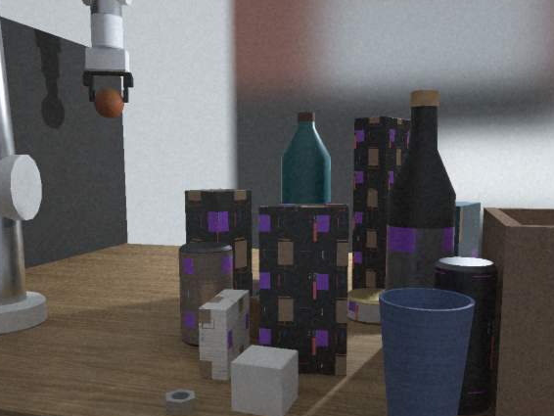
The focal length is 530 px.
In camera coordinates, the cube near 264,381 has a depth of 45.0 centimeters.
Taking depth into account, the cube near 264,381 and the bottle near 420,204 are 26.1 centimeters apart.
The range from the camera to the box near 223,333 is 52.8 centimeters.
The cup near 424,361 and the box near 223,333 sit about 21.5 centimeters from each other.
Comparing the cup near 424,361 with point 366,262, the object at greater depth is point 366,262.
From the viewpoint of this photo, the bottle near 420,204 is 57.9 centimeters away.
